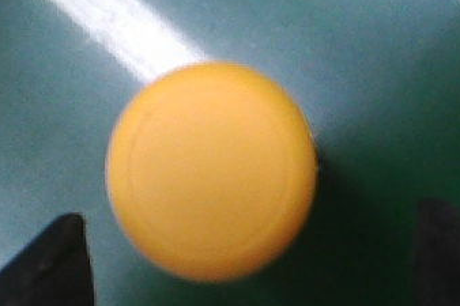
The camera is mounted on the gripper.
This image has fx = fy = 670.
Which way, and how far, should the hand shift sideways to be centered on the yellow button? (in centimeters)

Something like 0.9 centimetres left.

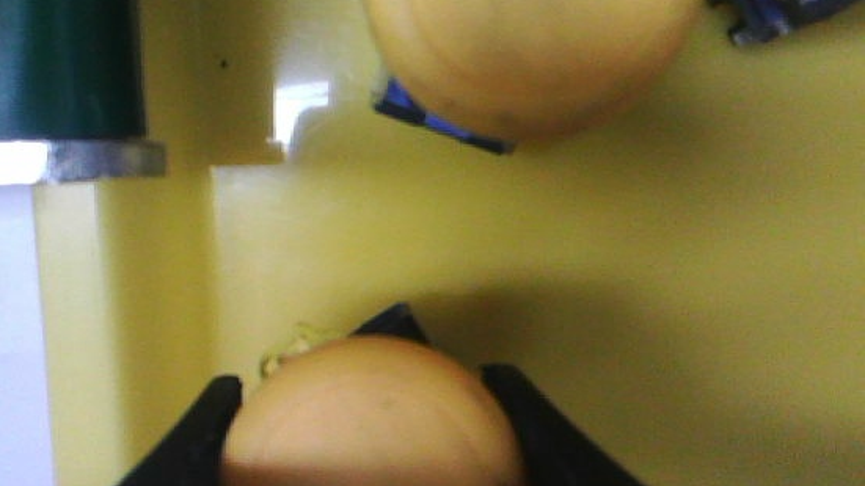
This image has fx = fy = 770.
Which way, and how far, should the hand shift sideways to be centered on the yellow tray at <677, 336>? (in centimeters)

Something like 6.4 centimetres right.

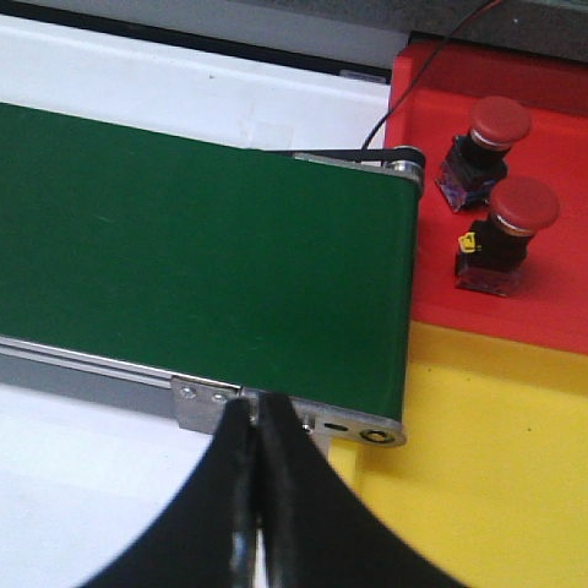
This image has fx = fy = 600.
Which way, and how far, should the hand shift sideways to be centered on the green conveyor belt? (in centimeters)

Something like 7.5 centimetres left.

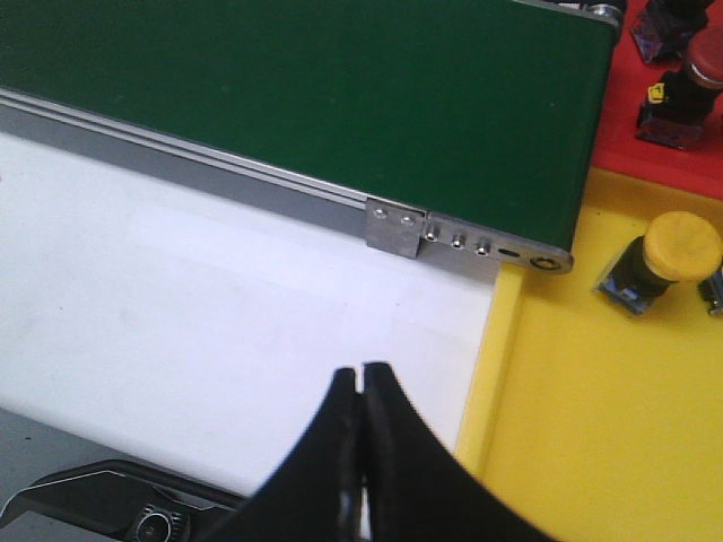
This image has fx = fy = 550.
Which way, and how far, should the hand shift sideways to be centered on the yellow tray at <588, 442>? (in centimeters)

Something like 12.8 centimetres right.

